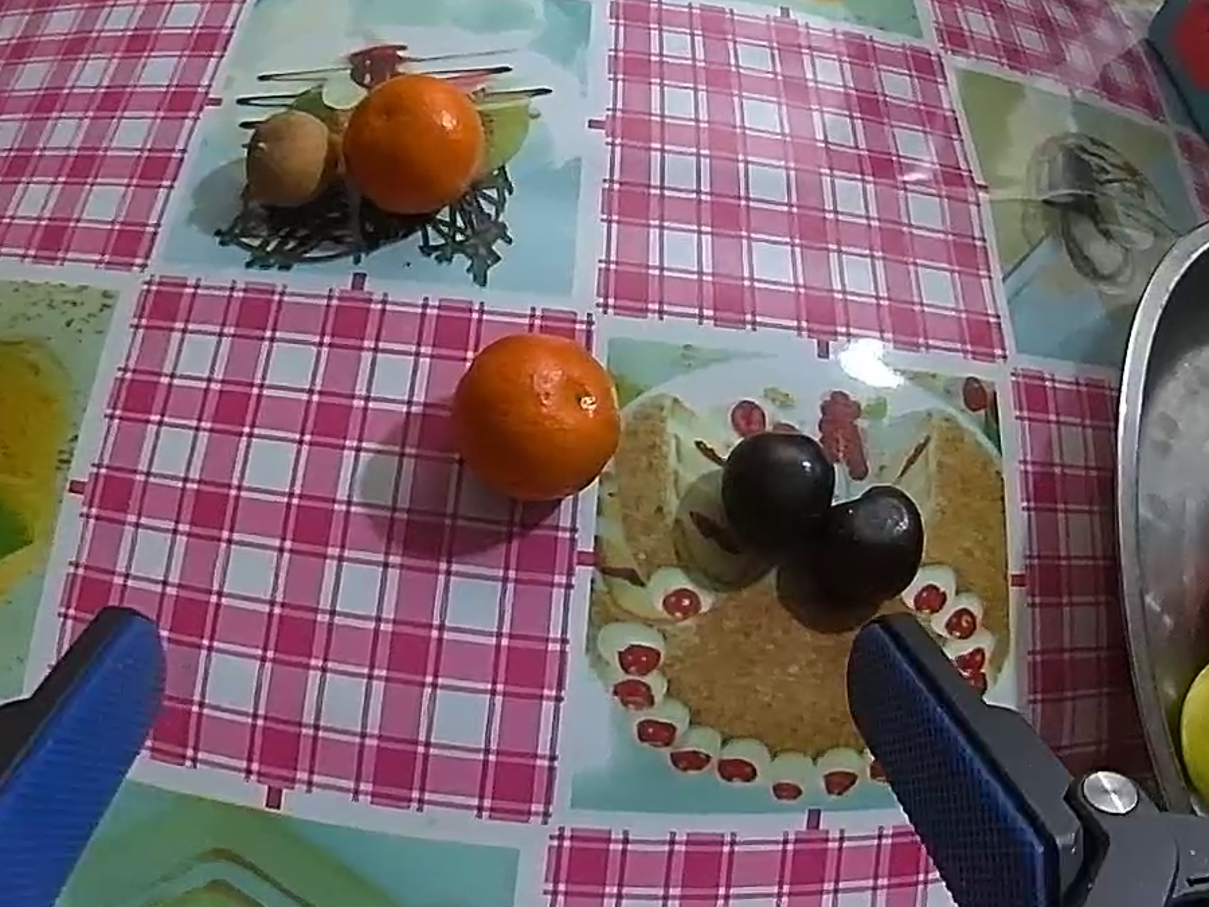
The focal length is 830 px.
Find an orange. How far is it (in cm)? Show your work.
Position in the image: (533, 398)
Edges: (453, 417), (618, 417)
Span in the image = 618 - 453 = 165 px
Physical span ≈ 3.5 cm
Distance = focal length · physical span / span in the image = 830 · 3.5 / 165 = 17.6 cm
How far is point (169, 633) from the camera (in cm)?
17.5
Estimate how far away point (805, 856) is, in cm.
15.7
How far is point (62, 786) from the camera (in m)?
0.075
